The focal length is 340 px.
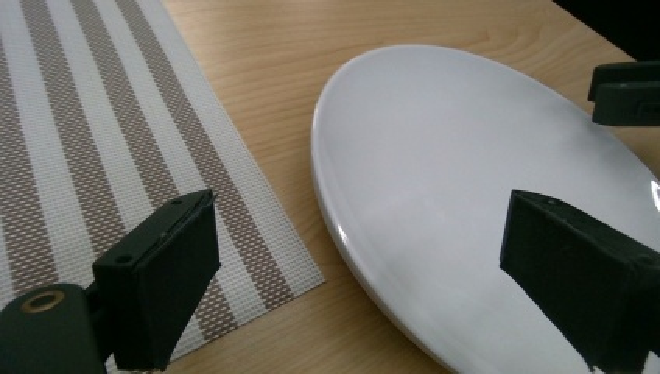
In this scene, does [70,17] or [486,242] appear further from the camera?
[70,17]

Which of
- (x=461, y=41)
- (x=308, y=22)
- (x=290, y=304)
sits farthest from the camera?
(x=461, y=41)

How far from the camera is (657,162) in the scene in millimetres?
267

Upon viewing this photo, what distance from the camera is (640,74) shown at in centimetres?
20.9

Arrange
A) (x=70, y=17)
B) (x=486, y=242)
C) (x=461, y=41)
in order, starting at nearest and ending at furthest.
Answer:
(x=486, y=242), (x=70, y=17), (x=461, y=41)

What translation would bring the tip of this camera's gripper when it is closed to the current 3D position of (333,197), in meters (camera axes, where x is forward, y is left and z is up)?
(0.010, 0.008, 0.004)

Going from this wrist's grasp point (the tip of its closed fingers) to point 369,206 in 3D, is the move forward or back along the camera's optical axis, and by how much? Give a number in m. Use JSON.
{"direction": "forward", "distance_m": 0.035}

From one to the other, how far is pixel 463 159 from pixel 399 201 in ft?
0.185

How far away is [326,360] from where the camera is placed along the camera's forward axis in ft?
0.392

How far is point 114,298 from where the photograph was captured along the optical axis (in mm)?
60

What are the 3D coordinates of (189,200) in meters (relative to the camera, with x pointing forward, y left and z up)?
(0.086, 0.036, -0.003)

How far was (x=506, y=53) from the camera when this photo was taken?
0.311m

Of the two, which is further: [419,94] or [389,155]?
[419,94]

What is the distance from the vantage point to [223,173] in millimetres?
152

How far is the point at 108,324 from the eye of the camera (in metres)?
0.061

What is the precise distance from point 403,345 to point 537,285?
2.55 inches

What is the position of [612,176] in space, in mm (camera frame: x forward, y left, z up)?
(195, -164, 6)

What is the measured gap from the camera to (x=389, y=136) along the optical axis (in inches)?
6.97

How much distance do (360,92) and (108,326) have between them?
147 millimetres

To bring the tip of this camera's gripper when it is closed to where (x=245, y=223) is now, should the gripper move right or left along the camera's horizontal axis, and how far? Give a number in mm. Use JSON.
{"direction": "left", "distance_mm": 45}

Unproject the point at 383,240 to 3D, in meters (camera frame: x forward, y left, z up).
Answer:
(0.140, -0.022, -0.022)

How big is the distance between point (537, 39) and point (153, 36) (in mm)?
363

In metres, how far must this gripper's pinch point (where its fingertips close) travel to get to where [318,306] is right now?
0.044

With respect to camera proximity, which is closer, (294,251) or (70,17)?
(294,251)

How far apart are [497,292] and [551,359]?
0.029m

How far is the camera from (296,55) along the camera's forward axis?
22.0cm

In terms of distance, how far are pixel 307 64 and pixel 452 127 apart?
0.099 meters
